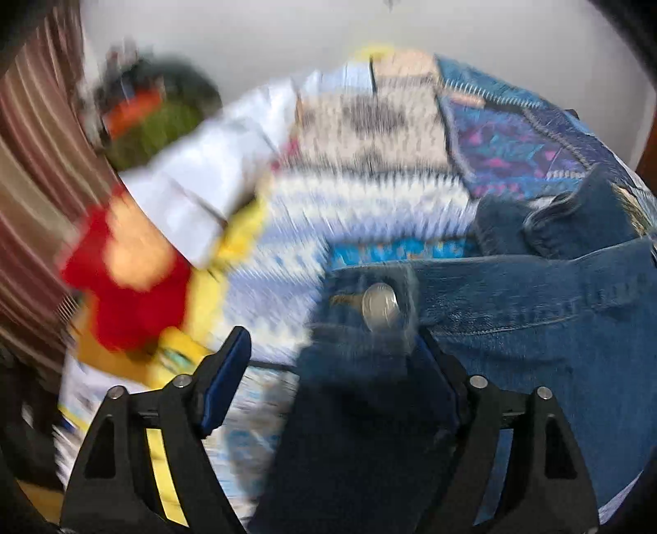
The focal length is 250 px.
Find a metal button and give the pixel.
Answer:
(379, 306)

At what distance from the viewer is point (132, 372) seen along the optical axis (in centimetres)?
25.9

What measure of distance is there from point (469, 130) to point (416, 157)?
0.432 feet

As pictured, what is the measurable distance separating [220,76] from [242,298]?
54.11 inches

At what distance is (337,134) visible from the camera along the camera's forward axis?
1.052ft

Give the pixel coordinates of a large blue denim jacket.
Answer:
[533,329]

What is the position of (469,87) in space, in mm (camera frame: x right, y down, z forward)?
(272, -343, 339)

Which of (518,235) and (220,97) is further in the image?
(220,97)

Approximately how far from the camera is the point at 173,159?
12.88 inches

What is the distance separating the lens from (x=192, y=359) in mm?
175

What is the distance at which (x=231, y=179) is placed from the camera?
32.0 centimetres

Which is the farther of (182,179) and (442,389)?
(182,179)

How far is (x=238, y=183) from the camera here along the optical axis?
0.32 meters

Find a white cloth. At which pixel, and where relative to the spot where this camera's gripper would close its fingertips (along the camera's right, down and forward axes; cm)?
(205, 181), offset (-17.6, -15.4, 18.4)

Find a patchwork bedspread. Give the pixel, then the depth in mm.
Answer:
[369,136], 313 mm

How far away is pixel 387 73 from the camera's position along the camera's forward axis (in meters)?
0.37

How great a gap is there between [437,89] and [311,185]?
31.1cm

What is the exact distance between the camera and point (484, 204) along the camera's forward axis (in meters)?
0.16

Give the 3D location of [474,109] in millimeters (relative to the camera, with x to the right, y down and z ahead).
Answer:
(257, -273, 328)

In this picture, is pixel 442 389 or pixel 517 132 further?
pixel 517 132

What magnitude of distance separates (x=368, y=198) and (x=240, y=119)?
0.35 meters
